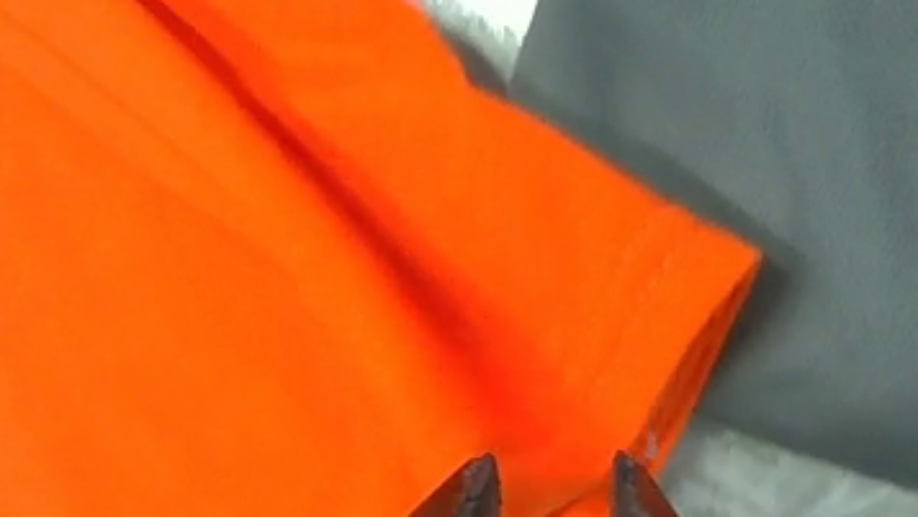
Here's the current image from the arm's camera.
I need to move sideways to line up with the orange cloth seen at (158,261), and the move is 3.5 inches left.
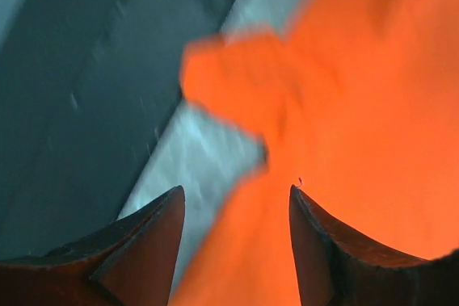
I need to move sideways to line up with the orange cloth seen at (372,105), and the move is 3.8 inches right.
